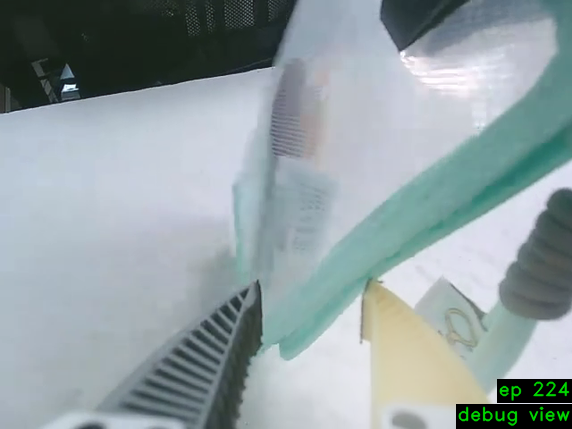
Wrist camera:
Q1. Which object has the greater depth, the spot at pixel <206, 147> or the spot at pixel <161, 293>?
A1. The spot at pixel <206, 147>, I'd say.

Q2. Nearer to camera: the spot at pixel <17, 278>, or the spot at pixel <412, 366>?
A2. That's the spot at pixel <412, 366>.

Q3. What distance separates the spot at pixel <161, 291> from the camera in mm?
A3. 293 mm or so.

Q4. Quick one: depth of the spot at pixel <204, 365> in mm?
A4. The camera is 92 mm from the spot at pixel <204, 365>.

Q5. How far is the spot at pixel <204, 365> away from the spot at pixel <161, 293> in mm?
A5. ~213 mm

